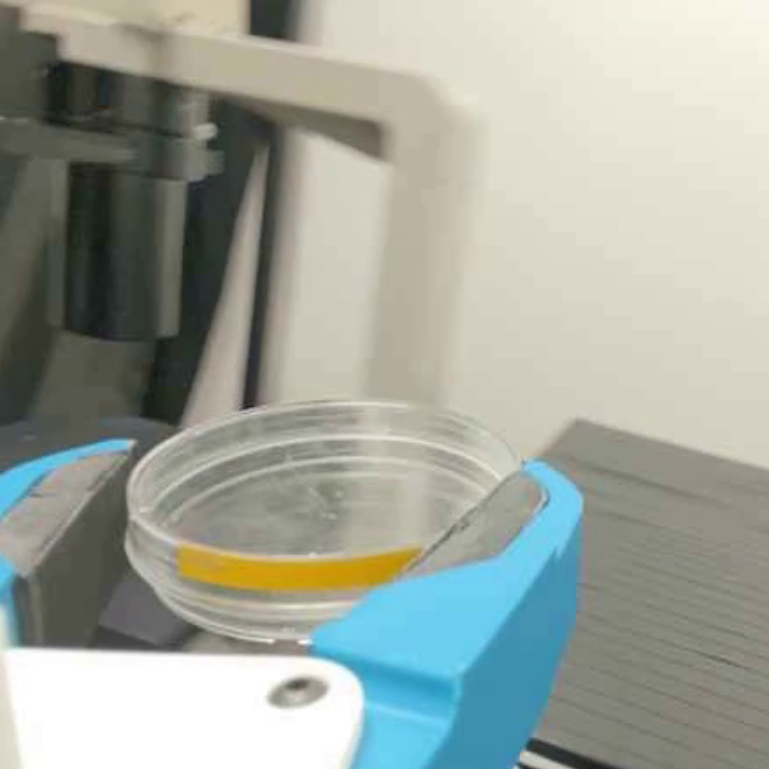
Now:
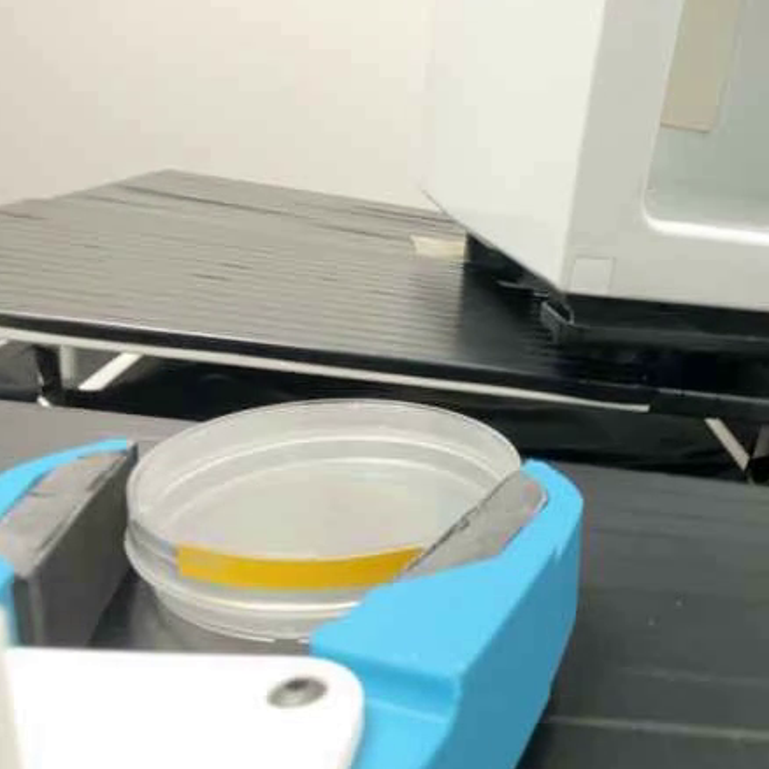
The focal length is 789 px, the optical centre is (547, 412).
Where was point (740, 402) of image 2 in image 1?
out of view
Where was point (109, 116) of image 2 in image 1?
[506, 360]
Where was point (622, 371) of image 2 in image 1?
out of view
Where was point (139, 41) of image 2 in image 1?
[546, 299]
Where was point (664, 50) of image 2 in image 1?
out of view
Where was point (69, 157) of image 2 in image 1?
[464, 391]
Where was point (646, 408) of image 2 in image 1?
out of view
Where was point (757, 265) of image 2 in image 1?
out of view
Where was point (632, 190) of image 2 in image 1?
out of view
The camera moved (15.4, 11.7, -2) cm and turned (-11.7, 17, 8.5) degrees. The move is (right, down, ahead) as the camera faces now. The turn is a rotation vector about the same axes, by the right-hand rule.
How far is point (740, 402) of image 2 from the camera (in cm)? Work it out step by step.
Match in image 1: out of view, so can't triangulate
Depth: about 42.6 cm
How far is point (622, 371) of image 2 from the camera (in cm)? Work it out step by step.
Match in image 1: out of view, so can't triangulate
Depth: about 43.3 cm
